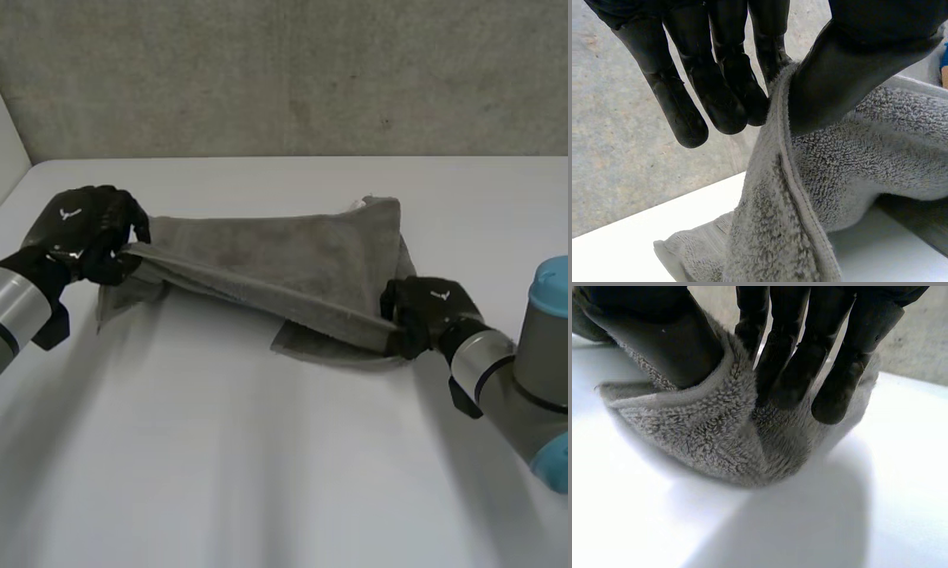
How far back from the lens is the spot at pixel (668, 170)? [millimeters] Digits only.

590

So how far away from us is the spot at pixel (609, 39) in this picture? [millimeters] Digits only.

520

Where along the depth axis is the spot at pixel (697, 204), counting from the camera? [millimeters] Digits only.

539

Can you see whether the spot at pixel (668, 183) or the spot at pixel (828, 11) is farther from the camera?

spot at pixel (828, 11)

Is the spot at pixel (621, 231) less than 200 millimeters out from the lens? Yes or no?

No

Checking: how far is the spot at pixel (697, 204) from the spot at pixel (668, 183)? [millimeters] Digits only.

111

